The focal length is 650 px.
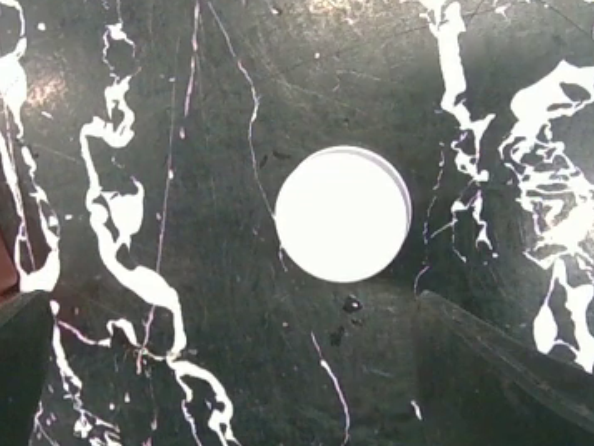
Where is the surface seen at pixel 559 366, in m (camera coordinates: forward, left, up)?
(0.104, -0.040, -0.022)

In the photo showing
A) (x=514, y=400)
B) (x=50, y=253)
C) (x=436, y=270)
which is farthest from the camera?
(x=50, y=253)

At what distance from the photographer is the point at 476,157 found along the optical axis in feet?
0.631

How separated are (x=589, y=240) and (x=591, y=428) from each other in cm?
12.4

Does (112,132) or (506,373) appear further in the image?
(112,132)

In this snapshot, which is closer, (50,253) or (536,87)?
(536,87)

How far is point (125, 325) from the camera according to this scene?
23.3cm

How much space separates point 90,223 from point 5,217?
3.6 centimetres

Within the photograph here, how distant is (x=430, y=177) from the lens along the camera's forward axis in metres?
0.197

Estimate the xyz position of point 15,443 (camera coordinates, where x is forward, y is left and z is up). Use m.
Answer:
(0.122, 0.055, -0.043)

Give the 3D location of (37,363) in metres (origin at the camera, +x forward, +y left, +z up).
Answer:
(0.136, 0.056, -0.030)

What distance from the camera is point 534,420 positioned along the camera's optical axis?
91 mm

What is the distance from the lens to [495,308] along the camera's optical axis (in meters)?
0.202

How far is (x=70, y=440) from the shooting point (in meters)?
0.253

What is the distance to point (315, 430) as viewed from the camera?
22.6 centimetres

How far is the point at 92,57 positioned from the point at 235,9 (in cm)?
5.2

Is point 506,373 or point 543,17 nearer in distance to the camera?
point 506,373

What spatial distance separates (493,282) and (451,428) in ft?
0.278

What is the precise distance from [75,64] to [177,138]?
0.142ft

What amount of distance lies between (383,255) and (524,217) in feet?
0.137

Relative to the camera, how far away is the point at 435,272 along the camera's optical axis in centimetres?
20.3

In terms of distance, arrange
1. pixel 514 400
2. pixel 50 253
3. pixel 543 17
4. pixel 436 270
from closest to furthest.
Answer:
pixel 514 400
pixel 543 17
pixel 436 270
pixel 50 253

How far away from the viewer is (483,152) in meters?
0.192
